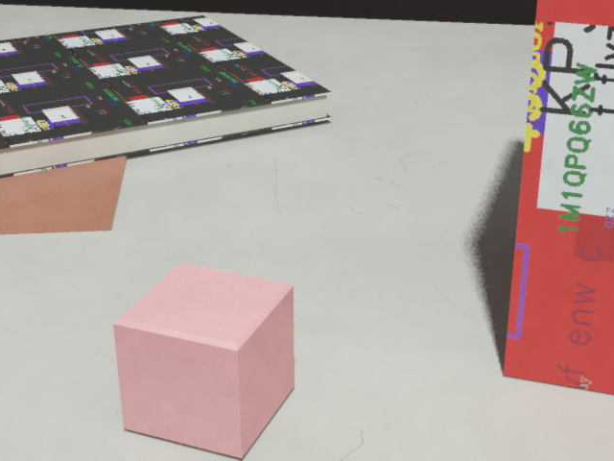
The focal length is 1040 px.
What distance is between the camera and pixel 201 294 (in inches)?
11.14

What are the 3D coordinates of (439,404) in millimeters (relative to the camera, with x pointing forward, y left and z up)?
(297, -38, -50)

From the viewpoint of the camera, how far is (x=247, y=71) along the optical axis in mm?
530

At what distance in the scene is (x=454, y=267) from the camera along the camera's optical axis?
1.222ft

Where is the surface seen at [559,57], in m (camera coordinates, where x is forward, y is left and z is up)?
(0.264, -0.065, 0.044)

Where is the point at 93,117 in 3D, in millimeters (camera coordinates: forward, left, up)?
(469, 96, 51)

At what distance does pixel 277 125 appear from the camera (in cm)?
49.6

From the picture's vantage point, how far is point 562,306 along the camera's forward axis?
294 millimetres

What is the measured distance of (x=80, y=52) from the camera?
1.845 ft

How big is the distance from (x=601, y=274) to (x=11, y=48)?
0.389 m

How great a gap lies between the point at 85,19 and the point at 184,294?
1.473 feet

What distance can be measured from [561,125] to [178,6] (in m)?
0.766

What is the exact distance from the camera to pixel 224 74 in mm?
526

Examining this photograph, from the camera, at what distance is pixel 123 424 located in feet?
0.937

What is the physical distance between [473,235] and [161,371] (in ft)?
0.536

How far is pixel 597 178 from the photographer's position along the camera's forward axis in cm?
27.5
